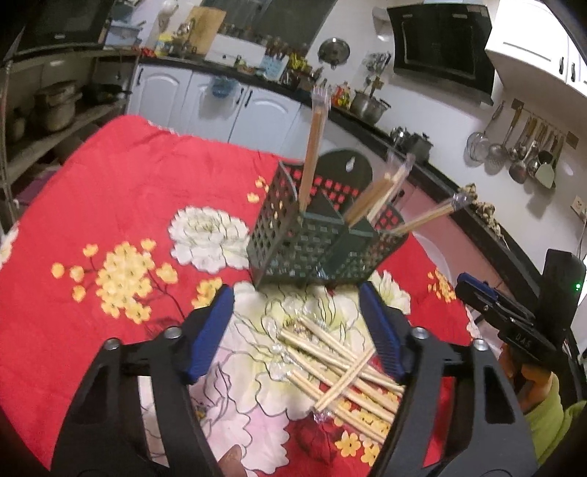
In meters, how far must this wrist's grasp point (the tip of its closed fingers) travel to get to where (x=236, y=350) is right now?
0.10

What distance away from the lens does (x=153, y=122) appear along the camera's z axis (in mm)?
1260

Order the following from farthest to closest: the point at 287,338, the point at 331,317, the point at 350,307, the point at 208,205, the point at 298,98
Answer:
the point at 298,98 > the point at 208,205 > the point at 350,307 > the point at 331,317 > the point at 287,338

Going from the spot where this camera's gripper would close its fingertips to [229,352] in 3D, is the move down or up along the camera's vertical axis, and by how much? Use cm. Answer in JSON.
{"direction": "down", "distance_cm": 6.9}

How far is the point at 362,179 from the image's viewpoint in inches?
11.06

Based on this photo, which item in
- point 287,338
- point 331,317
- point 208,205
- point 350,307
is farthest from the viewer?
point 208,205

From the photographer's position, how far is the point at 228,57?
58.54 inches

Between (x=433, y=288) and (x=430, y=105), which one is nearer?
(x=433, y=288)

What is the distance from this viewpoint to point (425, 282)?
400 millimetres

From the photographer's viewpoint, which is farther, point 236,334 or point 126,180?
point 126,180

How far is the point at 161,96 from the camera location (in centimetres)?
114.8

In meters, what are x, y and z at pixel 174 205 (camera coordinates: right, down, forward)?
(-0.162, -0.039, 0.278)

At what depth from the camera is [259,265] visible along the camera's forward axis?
9.67 inches

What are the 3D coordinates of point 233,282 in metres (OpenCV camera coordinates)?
(-0.065, 0.053, 0.237)

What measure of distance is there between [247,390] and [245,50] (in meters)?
2.24

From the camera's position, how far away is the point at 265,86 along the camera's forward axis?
133.1 cm

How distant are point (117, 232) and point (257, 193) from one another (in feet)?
0.78

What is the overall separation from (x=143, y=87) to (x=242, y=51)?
0.94 metres

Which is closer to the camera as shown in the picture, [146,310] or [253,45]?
[146,310]

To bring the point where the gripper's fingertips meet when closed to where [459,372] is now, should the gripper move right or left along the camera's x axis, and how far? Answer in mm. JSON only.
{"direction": "right", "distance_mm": 58}

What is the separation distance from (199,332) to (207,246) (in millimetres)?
194

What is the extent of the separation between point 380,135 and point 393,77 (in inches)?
28.41

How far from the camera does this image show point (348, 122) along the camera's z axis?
95.1cm

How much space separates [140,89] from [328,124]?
4.302 ft

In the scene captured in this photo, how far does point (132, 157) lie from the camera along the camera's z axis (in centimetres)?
31.3

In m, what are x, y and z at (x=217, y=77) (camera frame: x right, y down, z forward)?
(-0.498, -1.031, 1.174)

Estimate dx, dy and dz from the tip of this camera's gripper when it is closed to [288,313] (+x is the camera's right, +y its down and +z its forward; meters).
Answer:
(-0.004, 0.052, 0.105)
